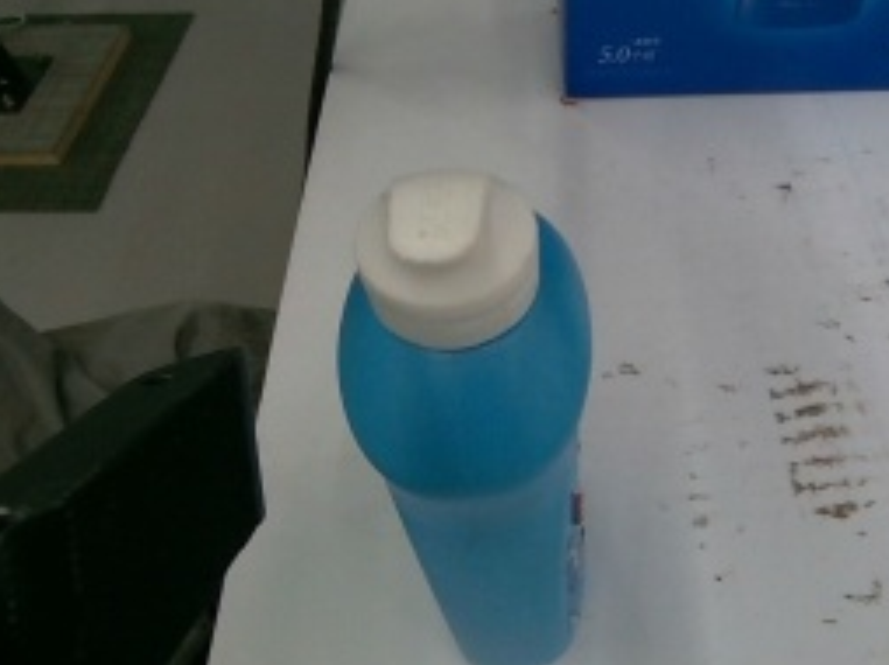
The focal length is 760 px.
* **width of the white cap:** 3.1 centimeters
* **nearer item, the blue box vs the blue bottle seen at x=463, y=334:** the blue bottle
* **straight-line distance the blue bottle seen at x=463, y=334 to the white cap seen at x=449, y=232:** 1.8 centimeters
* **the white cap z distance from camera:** 12.6 centimeters
